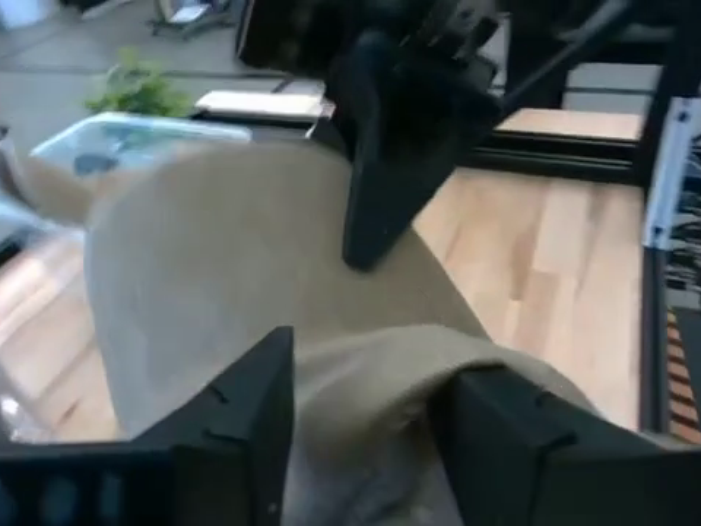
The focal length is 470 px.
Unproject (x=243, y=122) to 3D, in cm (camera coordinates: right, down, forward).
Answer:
(-18.0, -23.5, 77.8)

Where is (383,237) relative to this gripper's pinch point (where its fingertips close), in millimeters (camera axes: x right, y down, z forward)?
(8, -29, 64)

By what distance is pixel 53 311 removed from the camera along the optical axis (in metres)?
0.503

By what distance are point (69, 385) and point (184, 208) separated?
0.366m

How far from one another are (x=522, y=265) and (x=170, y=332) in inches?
18.33

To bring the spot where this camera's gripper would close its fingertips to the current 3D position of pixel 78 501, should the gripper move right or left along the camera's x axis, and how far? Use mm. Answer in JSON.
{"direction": "left", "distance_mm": 24}

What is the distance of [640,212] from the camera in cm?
60.4

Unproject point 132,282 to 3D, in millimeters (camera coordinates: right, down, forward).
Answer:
(-75, 7, 157)

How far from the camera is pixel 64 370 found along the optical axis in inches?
17.51

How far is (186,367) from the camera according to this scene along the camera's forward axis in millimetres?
143

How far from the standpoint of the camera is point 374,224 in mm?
173

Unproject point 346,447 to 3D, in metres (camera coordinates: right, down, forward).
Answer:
(-0.001, 0.039, 0.101)

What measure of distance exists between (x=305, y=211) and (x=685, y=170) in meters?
0.521

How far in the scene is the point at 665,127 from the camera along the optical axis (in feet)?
1.678

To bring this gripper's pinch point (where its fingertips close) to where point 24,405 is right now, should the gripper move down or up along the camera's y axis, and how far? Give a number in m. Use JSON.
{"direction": "down", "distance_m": 0.113}

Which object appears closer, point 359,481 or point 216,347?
point 359,481

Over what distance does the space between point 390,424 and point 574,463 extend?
0.047m

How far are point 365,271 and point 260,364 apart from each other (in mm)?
89

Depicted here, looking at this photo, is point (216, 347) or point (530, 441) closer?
point (530, 441)

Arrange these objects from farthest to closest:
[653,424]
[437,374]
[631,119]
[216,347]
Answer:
[631,119]
[653,424]
[216,347]
[437,374]

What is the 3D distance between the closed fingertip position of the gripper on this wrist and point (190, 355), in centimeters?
6.4

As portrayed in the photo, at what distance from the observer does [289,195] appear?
0.573ft

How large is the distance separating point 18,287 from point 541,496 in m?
0.628

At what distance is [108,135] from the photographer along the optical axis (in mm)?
652

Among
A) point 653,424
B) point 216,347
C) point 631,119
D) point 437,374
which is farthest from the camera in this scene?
point 631,119

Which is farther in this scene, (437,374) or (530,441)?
(437,374)

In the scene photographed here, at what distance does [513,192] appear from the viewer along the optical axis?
2.098ft
